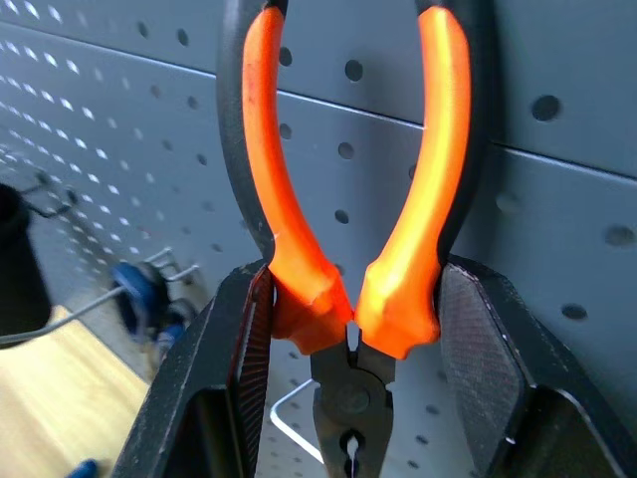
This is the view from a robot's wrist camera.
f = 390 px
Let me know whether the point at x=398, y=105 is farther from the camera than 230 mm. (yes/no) No
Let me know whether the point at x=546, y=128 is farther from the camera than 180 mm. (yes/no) No
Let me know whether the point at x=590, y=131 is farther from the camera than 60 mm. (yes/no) Yes
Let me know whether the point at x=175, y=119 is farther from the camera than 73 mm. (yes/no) Yes
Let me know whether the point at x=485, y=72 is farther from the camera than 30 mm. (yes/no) Yes
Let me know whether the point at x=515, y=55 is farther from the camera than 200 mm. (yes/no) No
